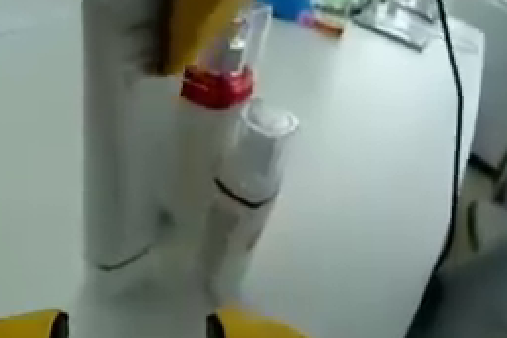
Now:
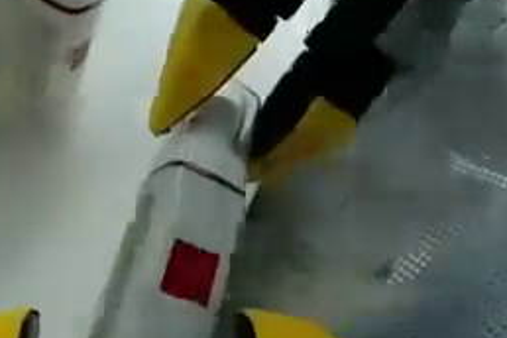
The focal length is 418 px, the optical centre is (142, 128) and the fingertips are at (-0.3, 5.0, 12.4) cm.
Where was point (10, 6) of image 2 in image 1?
[193, 192]
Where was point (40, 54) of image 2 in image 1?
[219, 237]
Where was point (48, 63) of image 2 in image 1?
[226, 246]
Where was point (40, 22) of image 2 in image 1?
[222, 211]
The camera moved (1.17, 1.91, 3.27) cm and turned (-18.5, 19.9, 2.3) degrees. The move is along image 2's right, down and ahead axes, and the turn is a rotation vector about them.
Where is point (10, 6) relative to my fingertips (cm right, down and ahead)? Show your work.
In image 1: (193, 192)
Lens distortion: too large to triangulate
Depth by eye ≈ 17.9 cm
Right of the camera ≈ -6.0 cm
Down from the camera ≈ -5.6 cm
Offset = (right, down, depth) − fingertips = (-6.0, -5.6, 17.9) − (-0.3, 5.0, 12.4) = (-5.7, -10.6, 5.5) cm
Between the fingers? no
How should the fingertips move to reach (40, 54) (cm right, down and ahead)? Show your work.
In image 1: (219, 237)
Lens distortion: too large to triangulate
Depth by eye ≈ 18.5 cm
Right of the camera ≈ -4.7 cm
Down from the camera ≈ -3.4 cm
Offset = (right, down, depth) − fingertips = (-4.7, -3.4, 18.5) − (-0.3, 5.0, 12.4) = (-4.4, -8.4, 6.1) cm
Between the fingers? no
